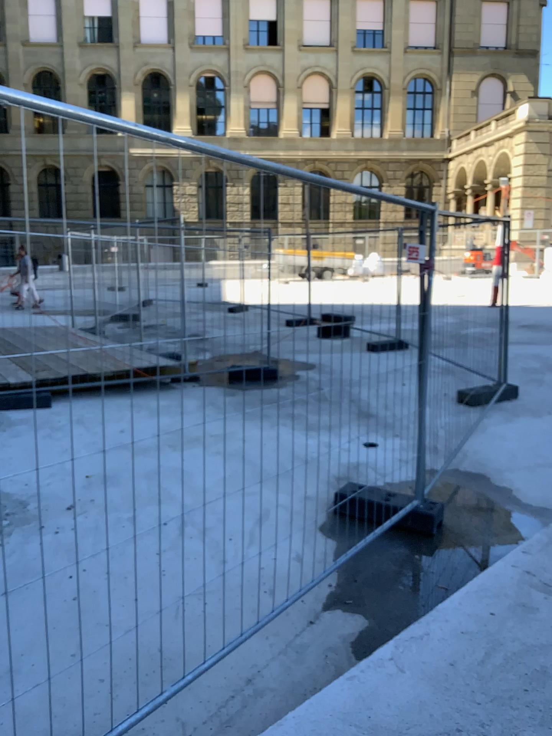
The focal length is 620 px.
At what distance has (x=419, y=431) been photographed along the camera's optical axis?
3.63 metres

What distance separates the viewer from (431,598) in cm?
311

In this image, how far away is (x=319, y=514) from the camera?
4.05 m

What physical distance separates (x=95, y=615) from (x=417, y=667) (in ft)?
4.90

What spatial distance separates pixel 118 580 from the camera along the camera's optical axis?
10.5ft

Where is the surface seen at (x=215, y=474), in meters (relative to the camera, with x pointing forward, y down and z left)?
(4.81, 0.84, 0.48)

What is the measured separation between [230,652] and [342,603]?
687 millimetres

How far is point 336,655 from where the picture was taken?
265 cm

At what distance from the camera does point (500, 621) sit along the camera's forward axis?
8.66 feet

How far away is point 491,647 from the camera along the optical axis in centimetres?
245

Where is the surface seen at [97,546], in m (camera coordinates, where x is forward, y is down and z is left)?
(3.62, 1.05, 1.05)

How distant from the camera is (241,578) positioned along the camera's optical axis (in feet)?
10.7

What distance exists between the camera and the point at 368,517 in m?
3.94

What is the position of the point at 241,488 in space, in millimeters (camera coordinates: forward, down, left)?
(4500, 893, 259)

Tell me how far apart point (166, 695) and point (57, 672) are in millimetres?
495

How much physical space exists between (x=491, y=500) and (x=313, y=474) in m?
1.31
